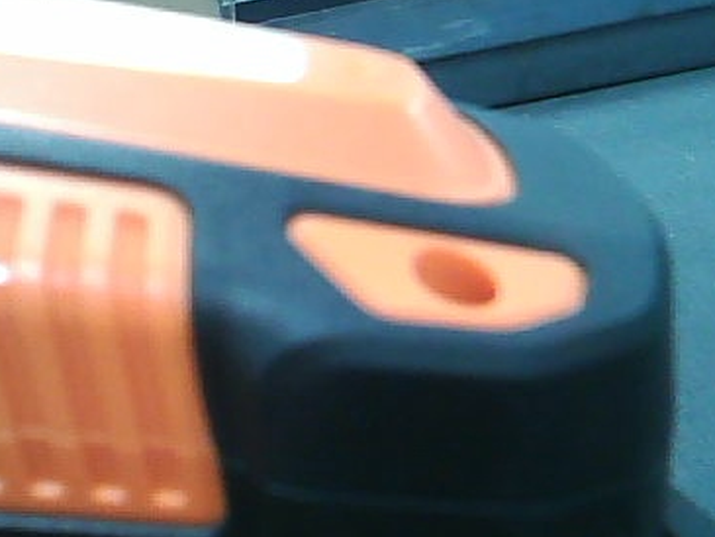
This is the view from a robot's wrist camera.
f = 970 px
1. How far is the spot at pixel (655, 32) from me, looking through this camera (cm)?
65.0 centimetres.
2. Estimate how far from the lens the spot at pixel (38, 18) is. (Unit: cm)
The depth is 7.8 centimetres.
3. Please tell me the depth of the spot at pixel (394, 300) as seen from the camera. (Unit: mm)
Roughly 60 millimetres.
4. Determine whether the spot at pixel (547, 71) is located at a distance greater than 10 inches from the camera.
Yep
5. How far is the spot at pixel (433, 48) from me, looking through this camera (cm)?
The spot at pixel (433, 48) sits about 64.1 centimetres away.
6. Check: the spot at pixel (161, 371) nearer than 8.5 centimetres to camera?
Yep
